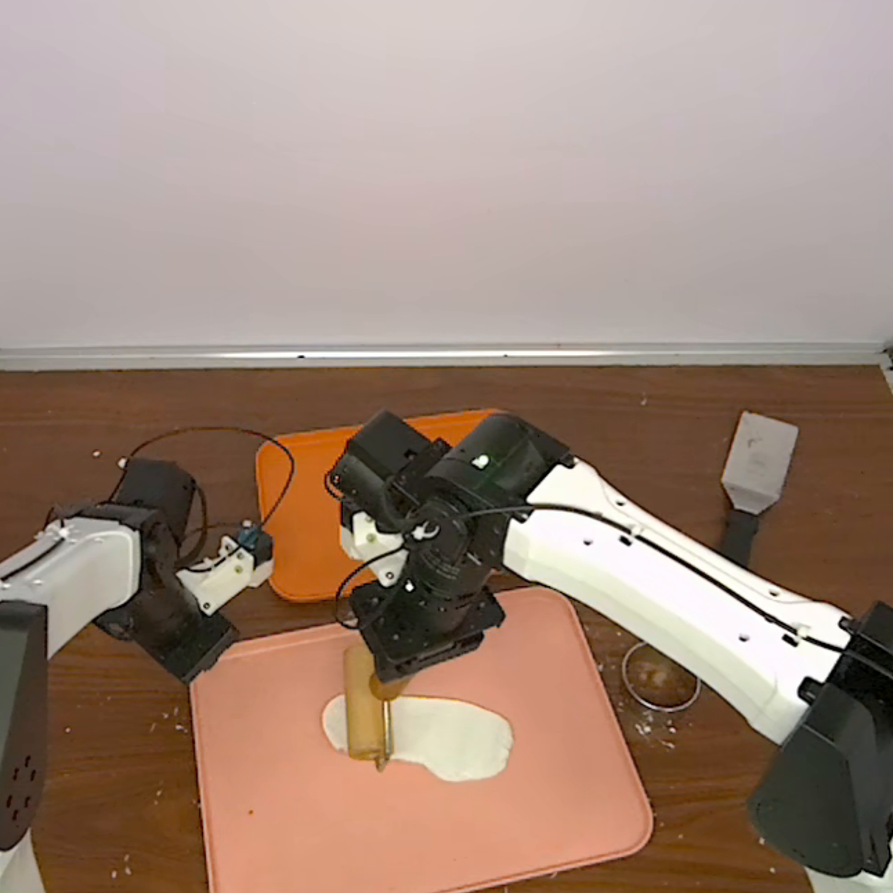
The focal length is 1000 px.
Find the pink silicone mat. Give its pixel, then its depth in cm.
(271, 781), 90.1 cm
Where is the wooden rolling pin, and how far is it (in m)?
(365, 725), 0.858 m
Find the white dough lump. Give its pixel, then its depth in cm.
(465, 744), 91.0 cm
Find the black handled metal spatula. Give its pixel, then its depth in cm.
(754, 476), 112.4 cm
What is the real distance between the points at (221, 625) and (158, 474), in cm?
14.8
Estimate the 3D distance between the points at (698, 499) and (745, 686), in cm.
61.1
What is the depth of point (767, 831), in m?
0.548
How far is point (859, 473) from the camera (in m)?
1.124
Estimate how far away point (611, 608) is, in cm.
56.0
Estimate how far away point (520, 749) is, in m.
0.903
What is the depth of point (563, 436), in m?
1.144
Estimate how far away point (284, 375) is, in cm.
125.4
